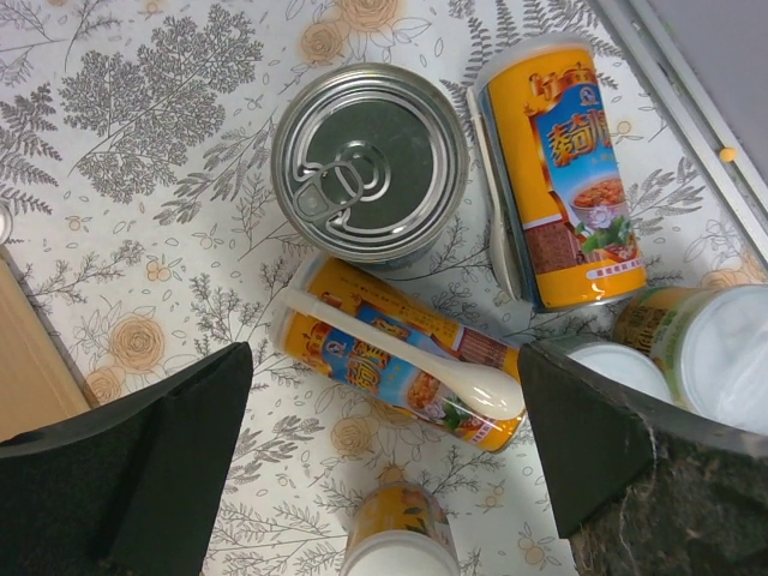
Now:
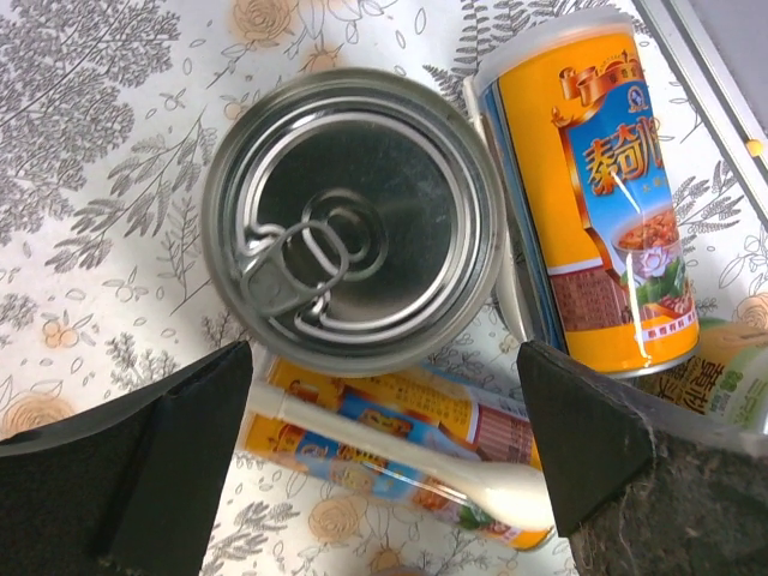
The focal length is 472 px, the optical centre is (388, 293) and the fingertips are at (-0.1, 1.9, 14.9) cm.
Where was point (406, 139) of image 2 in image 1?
[405, 110]
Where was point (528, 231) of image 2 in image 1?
[510, 198]
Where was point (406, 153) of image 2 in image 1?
[404, 118]
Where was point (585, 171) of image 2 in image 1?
[548, 148]
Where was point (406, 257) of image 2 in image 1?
[402, 186]
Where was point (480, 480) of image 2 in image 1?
[459, 375]
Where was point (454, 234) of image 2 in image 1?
[435, 173]
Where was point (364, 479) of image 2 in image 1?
[372, 376]
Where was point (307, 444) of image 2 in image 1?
[331, 341]
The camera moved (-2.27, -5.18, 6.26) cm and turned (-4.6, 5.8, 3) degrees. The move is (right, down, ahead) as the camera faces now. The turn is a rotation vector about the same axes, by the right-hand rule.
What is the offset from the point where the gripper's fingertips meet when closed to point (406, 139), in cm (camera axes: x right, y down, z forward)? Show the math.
In image 1: (405, 110)
Lens distortion: small
Without the rotation = (405, 110) rotated by (4.6, -5.8, -3) degrees = (346, 65)
Shift in y = 65 - 139 = -74 px
Pixels from centre = 65 - 293 = -228 px
Depth = (focal length × move down - pixels from centre × move ahead) / shift = (472 × (-5.18) - (-228) × 6.26) / (-74) = (-2444.96 - (-1427.28)) / (-74) = -1017.68 / (-74) = 13.8 cm
Right of the camera = (x - centre x) × depth / focal length = (406 - 388) × 13.8 / 472 = 0.5 cm
Down from the camera = (y - centre y) × depth / focal length = (139 - 293) × 13.8 / 472 = -4.5 cm
From the fingertips = (right, down, depth) - fingertips = (0.5, -4.5, 13.8) - (-0.1, 1.9, 14.9) = (0.6, -6.4, -1.1) cm
Between the fingers? no
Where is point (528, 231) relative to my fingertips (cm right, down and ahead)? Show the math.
In image 1: (510, 198)
Lens distortion: small
Without the rotation = (510, 198) rotated by (4.6, -5.8, -3) degrees = (456, 155)
Shift in y = 155 - 231 = -76 px
Pixels from centre = 155 - 293 = -138 px
Depth = (focal length × move down - pixels from centre × move ahead) / shift = (472 × (-5.18) - (-138) × 6.26) / (-76) = (-2444.96 - (-863.88)) / (-76) = -1581.08 / (-76) = 20.8 cm
Right of the camera = (x - centre x) × depth / focal length = (528 - 388) × 20.8 / 472 = 6.2 cm
Down from the camera = (y - centre y) × depth / focal length = (231 - 293) × 20.8 / 472 = -2.7 cm
From the fingertips = (right, down, depth) - fingertips = (6.2, -2.7, 20.8) - (-0.1, 1.9, 14.9) = (6.3, -4.6, 5.9) cm
Between the fingers? no
